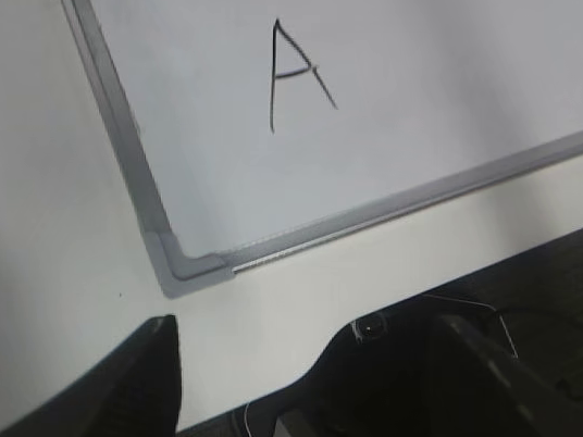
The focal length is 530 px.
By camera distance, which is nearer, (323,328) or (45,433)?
(45,433)

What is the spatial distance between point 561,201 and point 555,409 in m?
0.370

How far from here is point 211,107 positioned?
1.203ft

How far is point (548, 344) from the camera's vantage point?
1210 mm

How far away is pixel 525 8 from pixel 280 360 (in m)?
0.325

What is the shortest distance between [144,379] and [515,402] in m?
0.061

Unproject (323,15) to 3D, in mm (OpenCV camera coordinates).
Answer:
(23, -147, 388)

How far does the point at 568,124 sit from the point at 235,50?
0.257 m

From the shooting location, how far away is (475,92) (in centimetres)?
40.2

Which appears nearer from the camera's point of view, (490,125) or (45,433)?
(45,433)

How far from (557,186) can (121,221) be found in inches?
12.59

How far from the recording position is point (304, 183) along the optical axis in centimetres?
37.1

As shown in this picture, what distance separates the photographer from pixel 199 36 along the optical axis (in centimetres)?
37.1

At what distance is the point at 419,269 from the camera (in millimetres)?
387

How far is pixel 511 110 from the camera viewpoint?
406mm

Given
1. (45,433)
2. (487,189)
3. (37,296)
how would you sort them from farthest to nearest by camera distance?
(487,189), (37,296), (45,433)

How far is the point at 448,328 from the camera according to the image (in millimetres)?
107

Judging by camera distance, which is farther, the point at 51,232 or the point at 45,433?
the point at 51,232

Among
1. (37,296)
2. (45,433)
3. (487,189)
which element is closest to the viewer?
(45,433)

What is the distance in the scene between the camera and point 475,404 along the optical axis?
93 mm

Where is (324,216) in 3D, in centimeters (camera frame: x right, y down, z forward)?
(2.3, -0.1, 37.1)

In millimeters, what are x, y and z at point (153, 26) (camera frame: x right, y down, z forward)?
(-94, -132, 366)

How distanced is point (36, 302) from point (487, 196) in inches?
12.62
